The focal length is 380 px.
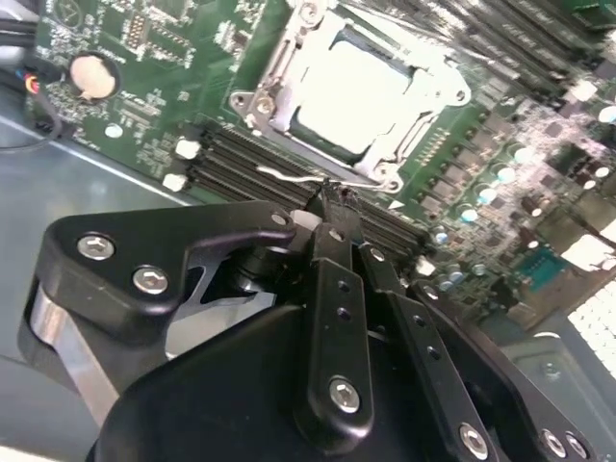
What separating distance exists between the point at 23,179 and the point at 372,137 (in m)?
0.16

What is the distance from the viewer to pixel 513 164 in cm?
20.3

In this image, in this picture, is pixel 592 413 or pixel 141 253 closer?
pixel 141 253

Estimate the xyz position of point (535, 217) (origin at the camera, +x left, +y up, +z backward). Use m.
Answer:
(-0.133, 0.007, -0.220)

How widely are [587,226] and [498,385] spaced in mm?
155

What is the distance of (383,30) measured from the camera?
0.17 metres

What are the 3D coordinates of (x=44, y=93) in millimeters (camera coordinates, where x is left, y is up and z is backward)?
(124, 64, -179)

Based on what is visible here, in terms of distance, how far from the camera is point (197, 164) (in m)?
0.20

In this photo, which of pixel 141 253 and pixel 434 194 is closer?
pixel 141 253

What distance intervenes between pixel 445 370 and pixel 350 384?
0.084ft

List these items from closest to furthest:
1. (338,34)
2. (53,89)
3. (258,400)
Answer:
1. (258,400)
2. (338,34)
3. (53,89)

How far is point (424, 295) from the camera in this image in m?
0.11

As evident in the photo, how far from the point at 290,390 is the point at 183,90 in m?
0.17

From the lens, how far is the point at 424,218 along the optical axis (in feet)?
0.73

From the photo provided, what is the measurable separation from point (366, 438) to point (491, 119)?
173 millimetres

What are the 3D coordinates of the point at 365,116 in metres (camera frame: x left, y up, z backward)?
(-0.029, 0.055, -0.185)

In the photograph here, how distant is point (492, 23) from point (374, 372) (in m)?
0.17

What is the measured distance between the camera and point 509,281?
243 millimetres

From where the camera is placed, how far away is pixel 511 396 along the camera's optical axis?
8.8cm

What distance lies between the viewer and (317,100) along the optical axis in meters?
0.18

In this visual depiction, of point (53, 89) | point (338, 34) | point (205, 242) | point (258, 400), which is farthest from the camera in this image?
point (53, 89)

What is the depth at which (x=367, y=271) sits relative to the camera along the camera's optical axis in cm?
11.3
